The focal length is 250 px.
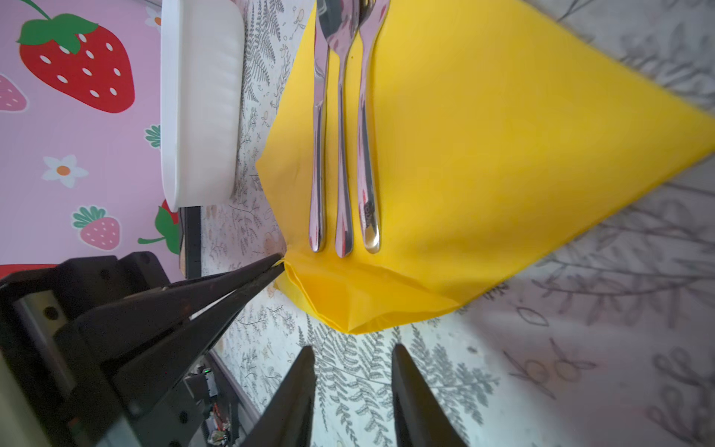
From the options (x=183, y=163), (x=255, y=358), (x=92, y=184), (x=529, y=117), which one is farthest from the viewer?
(x=92, y=184)

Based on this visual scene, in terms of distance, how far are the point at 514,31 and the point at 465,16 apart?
22mm

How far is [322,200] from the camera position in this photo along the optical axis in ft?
0.574

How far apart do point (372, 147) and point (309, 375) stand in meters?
0.104

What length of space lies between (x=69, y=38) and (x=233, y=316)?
2.555 feet

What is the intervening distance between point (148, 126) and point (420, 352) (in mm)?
766

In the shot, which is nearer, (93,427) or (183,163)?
(93,427)

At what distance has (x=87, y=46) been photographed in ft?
1.782

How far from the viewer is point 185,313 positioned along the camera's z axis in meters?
0.112

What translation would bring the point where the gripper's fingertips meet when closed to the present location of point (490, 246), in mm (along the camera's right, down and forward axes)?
(53, -40, 1)

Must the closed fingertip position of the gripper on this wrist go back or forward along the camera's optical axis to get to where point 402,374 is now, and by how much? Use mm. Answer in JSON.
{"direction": "back", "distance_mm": 17}

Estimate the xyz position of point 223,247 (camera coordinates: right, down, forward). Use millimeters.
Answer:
(-195, 42, 376)

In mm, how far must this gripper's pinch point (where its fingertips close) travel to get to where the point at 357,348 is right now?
67

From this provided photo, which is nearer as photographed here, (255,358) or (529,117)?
(529,117)

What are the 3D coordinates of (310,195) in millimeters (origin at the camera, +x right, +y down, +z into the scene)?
(-33, -16, 191)

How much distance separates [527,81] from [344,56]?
4.20 inches

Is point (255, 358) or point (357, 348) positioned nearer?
point (357, 348)

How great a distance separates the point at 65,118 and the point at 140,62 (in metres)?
0.197

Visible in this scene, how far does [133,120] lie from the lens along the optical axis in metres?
0.588

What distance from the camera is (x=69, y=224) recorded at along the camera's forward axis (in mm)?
516

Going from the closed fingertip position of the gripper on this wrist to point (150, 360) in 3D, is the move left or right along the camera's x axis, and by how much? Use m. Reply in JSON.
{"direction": "left", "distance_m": 0.083}

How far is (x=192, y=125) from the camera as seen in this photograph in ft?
0.867

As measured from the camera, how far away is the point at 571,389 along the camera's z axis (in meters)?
0.080

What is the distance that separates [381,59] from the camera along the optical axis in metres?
0.133

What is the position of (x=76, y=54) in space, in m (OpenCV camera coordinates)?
(-0.589, -0.324, 0.531)

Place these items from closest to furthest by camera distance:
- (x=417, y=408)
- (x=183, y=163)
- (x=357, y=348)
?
(x=417, y=408)
(x=357, y=348)
(x=183, y=163)

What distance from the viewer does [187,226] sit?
1.571 feet
